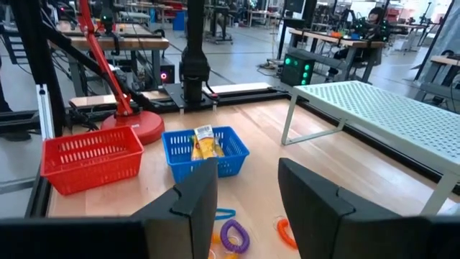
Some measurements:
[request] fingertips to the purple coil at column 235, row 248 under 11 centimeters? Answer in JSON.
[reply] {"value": false}
